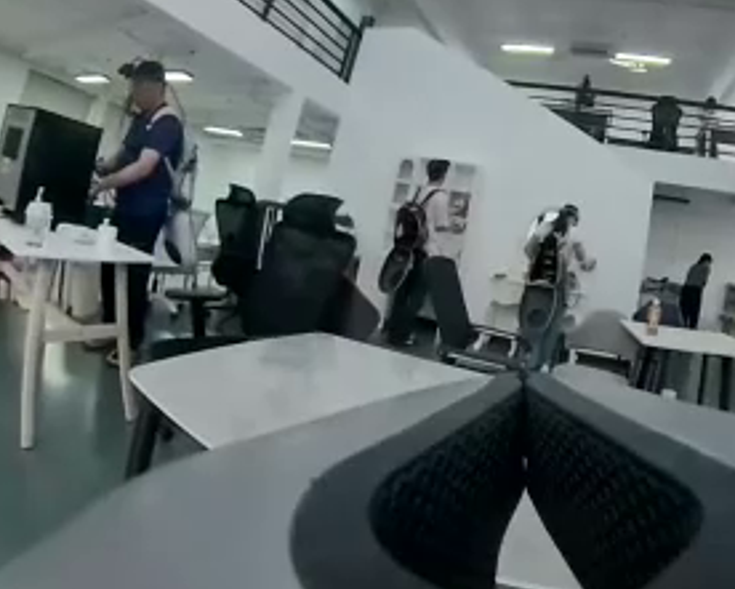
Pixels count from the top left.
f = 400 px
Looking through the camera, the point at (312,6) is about three hundred ninety-five centimetres away.
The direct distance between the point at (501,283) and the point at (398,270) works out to one hundred three centimetres.
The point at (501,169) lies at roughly three hundred sixty-nine centimetres from the camera.
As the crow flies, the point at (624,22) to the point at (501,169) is four hundred seventy-eight centimetres.
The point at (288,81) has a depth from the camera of four hundred two centimetres.
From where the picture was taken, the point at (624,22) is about four hundred ninety-four centimetres away.
